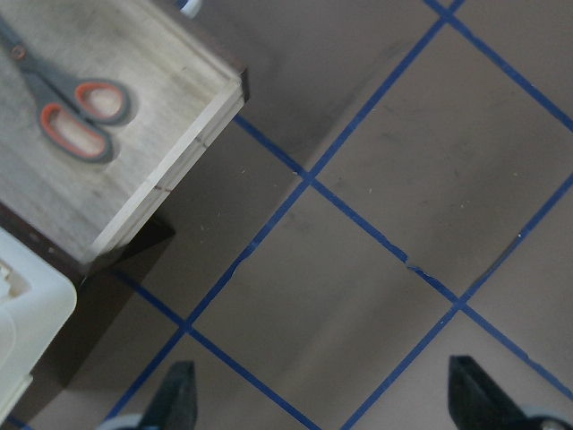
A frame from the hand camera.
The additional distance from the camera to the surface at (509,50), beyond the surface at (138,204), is 13.4 cm.
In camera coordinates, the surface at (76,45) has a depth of 37.9 cm.
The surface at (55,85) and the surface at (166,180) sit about 13.7 cm from each other.
